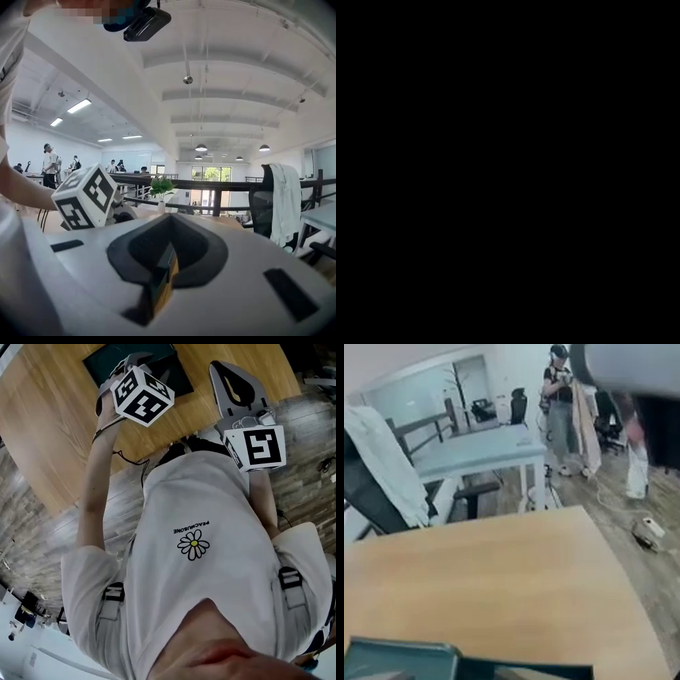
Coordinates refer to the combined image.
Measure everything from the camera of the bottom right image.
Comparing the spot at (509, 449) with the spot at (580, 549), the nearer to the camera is the spot at (580, 549).
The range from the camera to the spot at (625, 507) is 93.1 inches.
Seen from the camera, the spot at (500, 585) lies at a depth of 13.1 inches.
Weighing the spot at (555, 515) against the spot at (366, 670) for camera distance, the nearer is the spot at (366, 670).
